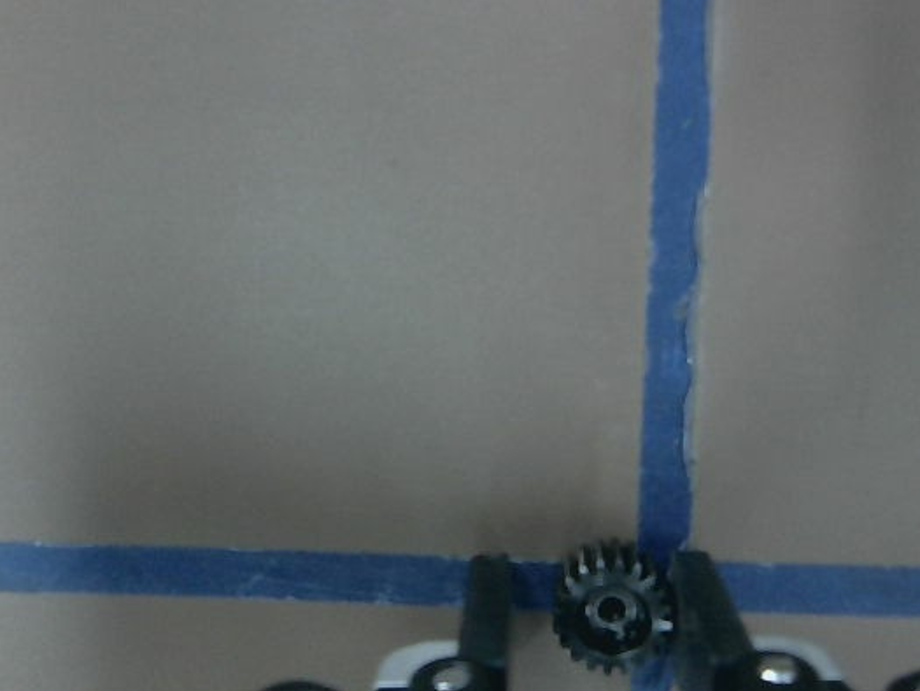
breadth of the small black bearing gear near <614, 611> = 0.02 m
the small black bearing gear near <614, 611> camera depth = 0.15 m
